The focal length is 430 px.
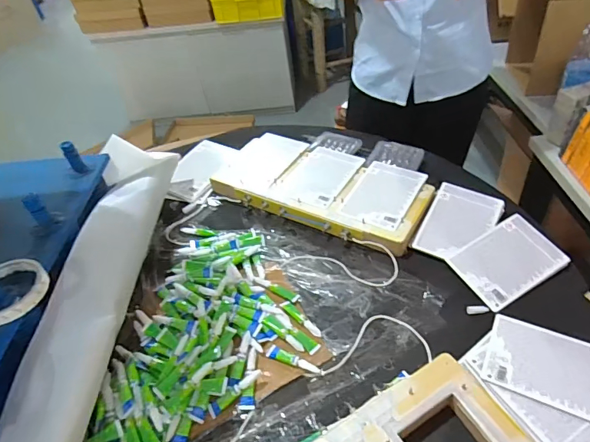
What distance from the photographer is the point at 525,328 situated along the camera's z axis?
590 millimetres

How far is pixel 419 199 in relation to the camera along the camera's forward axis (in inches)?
30.41

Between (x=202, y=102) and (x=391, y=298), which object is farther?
(x=202, y=102)

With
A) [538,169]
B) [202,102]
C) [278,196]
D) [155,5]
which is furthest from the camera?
[202,102]

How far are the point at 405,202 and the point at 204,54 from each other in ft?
6.437

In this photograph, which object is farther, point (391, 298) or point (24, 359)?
point (391, 298)

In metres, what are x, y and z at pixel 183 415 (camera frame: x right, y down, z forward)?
(-0.142, 0.250, 0.563)

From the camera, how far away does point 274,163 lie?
897mm

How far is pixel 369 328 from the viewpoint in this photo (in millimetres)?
634

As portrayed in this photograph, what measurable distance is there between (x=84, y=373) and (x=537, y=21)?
1.171 m

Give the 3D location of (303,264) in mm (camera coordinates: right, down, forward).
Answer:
(16, 75, 740)

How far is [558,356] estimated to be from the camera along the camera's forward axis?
0.555 metres

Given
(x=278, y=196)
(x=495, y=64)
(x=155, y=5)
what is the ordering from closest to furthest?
1. (x=278, y=196)
2. (x=495, y=64)
3. (x=155, y=5)

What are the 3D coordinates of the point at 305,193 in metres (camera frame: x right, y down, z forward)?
(0.021, -0.052, 0.812)

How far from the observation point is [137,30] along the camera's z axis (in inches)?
91.17

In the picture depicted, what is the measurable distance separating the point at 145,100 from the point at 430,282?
232.6 centimetres

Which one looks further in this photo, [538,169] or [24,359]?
[538,169]

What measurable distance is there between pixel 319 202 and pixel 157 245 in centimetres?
30.9

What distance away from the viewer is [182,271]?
727 mm

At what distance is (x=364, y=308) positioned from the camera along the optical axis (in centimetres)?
66.4

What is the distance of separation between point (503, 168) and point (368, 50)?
1.164 meters

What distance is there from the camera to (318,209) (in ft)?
2.574

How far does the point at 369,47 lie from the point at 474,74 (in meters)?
0.250
